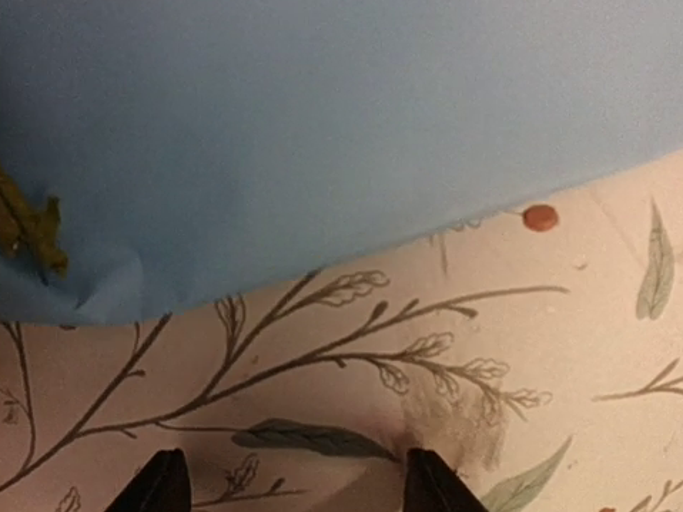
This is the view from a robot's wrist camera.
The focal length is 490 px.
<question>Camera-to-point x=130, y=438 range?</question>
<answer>9.6 cm</answer>
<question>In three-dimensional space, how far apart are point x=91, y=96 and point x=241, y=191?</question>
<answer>3.8 cm</answer>
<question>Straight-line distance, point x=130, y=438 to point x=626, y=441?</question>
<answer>11.7 cm</answer>
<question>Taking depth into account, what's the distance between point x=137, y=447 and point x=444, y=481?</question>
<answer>6.5 cm</answer>
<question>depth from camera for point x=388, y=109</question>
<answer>8.8 cm</answer>
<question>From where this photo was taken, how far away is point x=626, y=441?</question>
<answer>10.0 cm</answer>
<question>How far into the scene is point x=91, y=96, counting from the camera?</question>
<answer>8.6 cm</answer>
